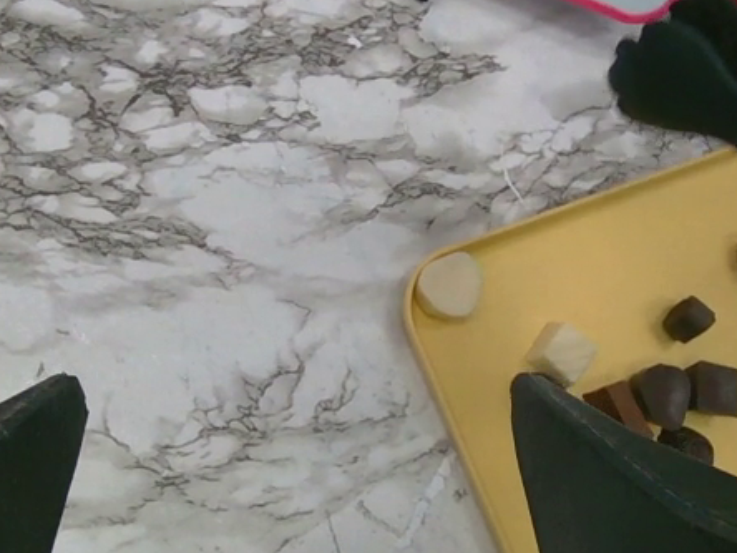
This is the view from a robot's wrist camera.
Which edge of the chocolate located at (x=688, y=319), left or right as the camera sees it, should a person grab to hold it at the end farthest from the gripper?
Right
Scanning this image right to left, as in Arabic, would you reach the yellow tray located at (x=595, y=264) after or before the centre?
Before
